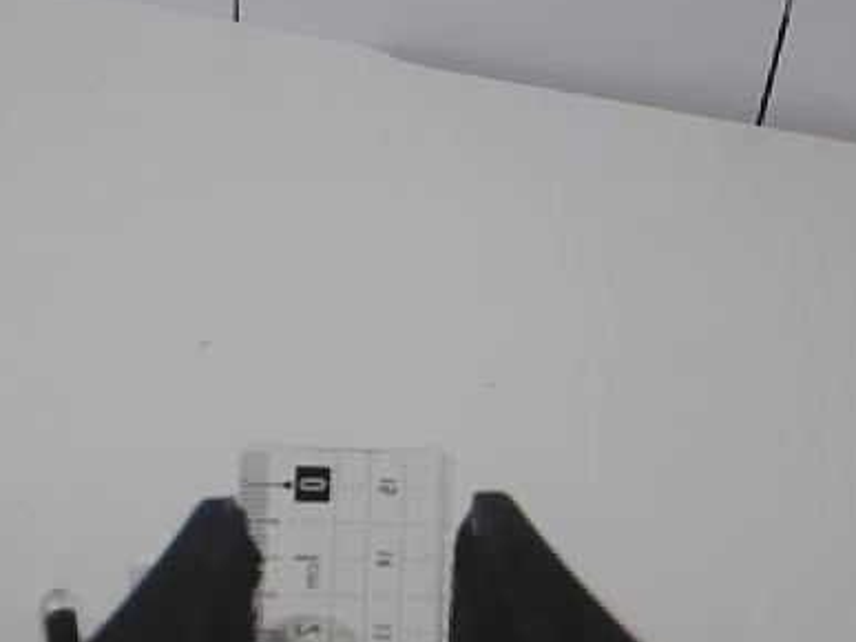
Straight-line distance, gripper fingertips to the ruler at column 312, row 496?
3.4 centimetres

